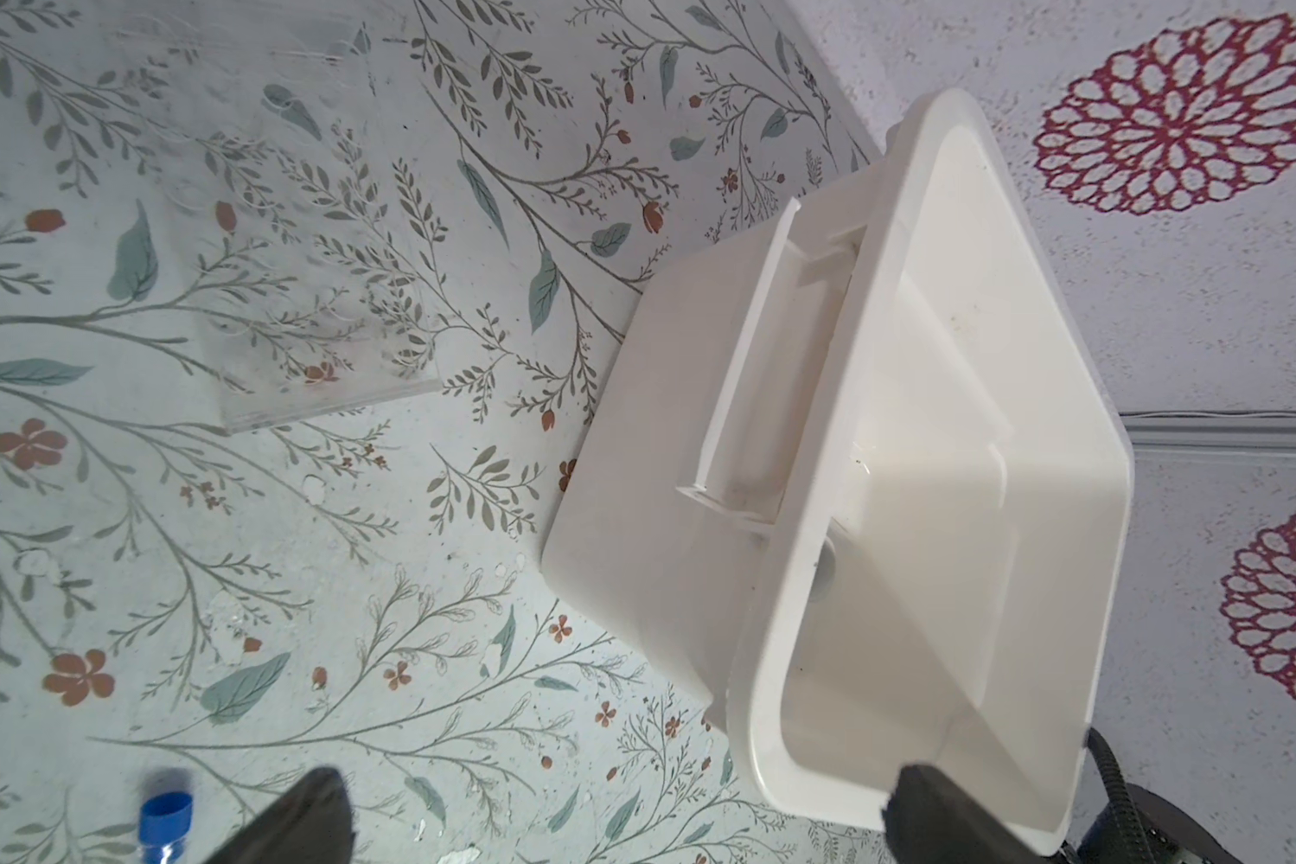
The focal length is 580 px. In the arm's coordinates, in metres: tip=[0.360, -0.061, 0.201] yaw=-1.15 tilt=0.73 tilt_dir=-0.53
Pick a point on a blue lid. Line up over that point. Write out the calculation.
Blue lid: pixel (169, 813)
Going straight down, the gripper lands at: (351, 569)
Gap right in the image ~ -0.065 m
Gap up in the image ~ -0.073 m
Image right, in the arm's axes = (cos(yaw), sin(yaw)) = (cos(-1.15), sin(-1.15)) = (0.408, -0.913)
Image up, in the arm's axes = (-sin(yaw), cos(yaw)) = (0.913, 0.408)
Move = gap right * image right + gap up * image up = -0.065 * (0.408, -0.913) + (-0.073) * (0.913, 0.408) = (-0.093, 0.030) m
Target = tip + move = (0.360, -0.061) + (-0.093, 0.030) = (0.267, -0.031) m
Length of the move = sqrt((-0.093)**2 + 0.030**2) = 0.098 m
Lined up before moving (within 0.02 m)? 0.098 >= 0.02, so no
